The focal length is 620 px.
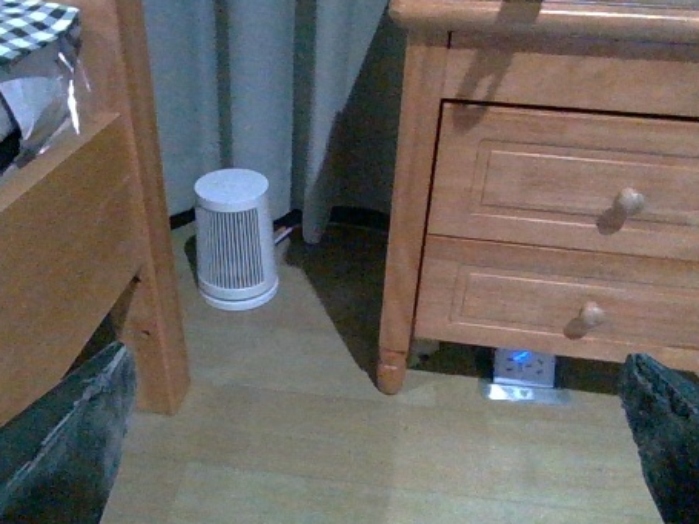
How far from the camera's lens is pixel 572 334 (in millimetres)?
698

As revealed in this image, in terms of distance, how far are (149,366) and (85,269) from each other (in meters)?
0.241

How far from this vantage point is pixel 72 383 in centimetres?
8.8

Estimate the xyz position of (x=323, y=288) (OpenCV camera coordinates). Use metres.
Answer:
(-0.042, 0.041, 0.978)

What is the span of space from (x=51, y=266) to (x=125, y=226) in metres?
0.124

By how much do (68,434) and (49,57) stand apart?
0.450 m

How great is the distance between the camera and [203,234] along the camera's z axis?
2.976 ft

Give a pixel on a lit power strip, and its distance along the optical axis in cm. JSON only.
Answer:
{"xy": [524, 364], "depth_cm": 79.7}

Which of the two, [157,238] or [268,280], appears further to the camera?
[268,280]

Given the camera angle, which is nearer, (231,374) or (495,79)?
(495,79)

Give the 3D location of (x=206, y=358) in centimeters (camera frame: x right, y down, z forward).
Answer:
(-19.7, 13.3, 84.0)

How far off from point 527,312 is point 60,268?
48.2 centimetres

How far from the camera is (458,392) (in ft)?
2.623

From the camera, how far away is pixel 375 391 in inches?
31.60

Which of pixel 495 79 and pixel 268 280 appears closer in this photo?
pixel 495 79

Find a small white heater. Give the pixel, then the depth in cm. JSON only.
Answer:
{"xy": [234, 238], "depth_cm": 89.3}

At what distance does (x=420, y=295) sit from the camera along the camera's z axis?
0.706 meters

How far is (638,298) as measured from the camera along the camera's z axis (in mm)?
657

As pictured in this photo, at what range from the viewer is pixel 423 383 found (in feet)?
2.664
